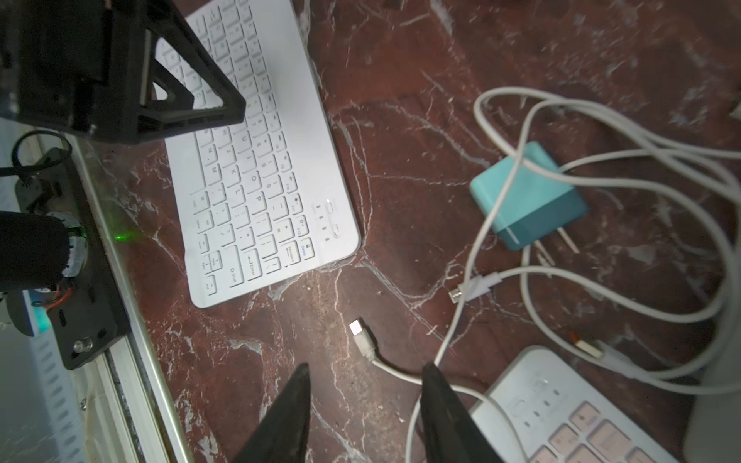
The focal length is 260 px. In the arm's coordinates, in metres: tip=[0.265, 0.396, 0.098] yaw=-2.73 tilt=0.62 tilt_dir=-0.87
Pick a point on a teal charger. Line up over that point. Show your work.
Teal charger: at (525, 195)
Spot straight below the gripper: (390, 323)
Offset right in the picture ≈ 0.077 m
Offset up in the picture ≈ 0.072 m
Picture right, in the arm's axes = (cos(yaw), sin(yaw)) = (cos(-2.73), sin(-2.73)) = (-0.916, -0.400)
Picture up, in the arm's axes = (-sin(yaw), cos(yaw)) = (0.400, -0.916)
Move = offset right * picture right + offset up * picture up = 0.077 * (-0.916, -0.400) + 0.072 * (0.400, -0.916) = (-0.042, -0.097) m
Target = tip + move = (0.265, 0.396) + (-0.042, -0.097) = (0.223, 0.299) m
Distance to move = sqrt((-0.042)^2 + (-0.097)^2) = 0.106 m
Lined up before the move (within 0.02 m)? 0.106 >= 0.02, so no
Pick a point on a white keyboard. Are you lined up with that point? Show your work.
White keyboard: at (261, 168)
Spot straight below the gripper: (390, 323)
Offset right in the picture ≈ -0.101 m
Offset up in the picture ≈ 0.108 m
Picture right, in the arm's axes = (cos(yaw), sin(yaw)) = (cos(-2.73), sin(-2.73)) = (-0.916, -0.400)
Picture up, in the arm's axes = (-sin(yaw), cos(yaw)) = (0.400, -0.916)
Move = offset right * picture right + offset up * picture up = -0.101 * (-0.916, -0.400) + 0.108 * (0.400, -0.916) = (0.136, -0.059) m
Target = tip + move = (0.265, 0.396) + (0.136, -0.059) = (0.401, 0.337) m
Distance to move = sqrt(0.136^2 + (-0.059)^2) = 0.148 m
Lined up (within 0.02 m)? 0.148 >= 0.02, so no
